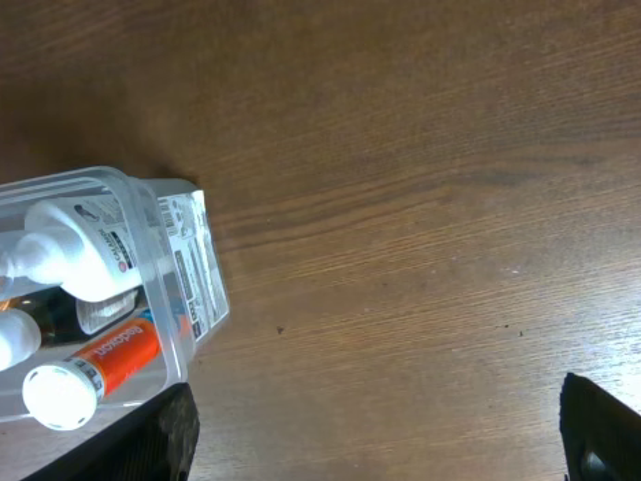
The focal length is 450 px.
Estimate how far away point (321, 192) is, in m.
0.313
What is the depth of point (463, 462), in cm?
33.8
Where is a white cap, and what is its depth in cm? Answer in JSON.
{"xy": [0, 341], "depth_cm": 23.2}
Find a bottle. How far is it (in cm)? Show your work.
Location: (67, 252)
Opposite edges: (41, 201), (47, 286)
Apparent size = √((47 - 41)² + (286 - 201)²) = 85 px
Actual size ≈ 4.6 cm
Depth = focal length · actual size / apparent size = 450 · 4.6 / 85 = 24.4 cm
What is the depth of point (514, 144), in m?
0.290
